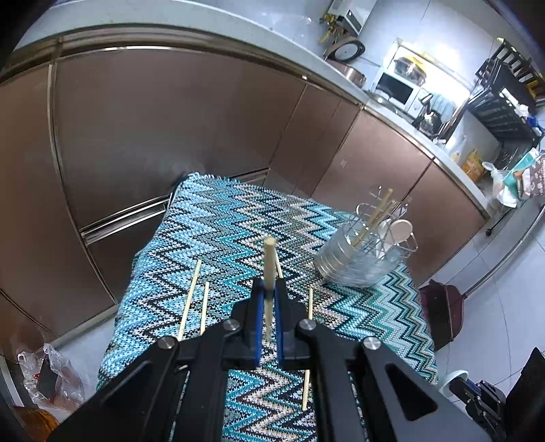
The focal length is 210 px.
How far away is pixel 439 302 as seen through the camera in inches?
24.95

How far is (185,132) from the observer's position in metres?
0.34

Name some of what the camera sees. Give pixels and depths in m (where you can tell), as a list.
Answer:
- wooden chopstick (269, 265)
- zigzag cloth (221, 218): 0.371 m

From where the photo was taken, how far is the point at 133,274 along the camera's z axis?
0.25 m

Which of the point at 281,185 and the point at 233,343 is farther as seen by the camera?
the point at 281,185

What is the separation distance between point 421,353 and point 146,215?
0.66 meters

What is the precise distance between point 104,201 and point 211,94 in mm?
273

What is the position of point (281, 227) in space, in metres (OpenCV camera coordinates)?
(0.023, -0.003, 0.409)

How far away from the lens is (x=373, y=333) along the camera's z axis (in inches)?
11.99

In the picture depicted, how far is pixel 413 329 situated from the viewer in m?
0.34

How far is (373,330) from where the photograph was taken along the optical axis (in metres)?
0.31

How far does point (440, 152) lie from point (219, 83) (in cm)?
101.0

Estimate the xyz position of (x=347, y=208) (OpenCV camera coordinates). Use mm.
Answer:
(457, -121, 1169)

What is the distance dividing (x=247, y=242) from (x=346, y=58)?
64.03 inches

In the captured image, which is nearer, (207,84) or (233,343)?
(233,343)

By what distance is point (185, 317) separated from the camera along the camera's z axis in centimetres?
22.6

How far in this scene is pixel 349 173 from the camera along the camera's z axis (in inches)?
42.33
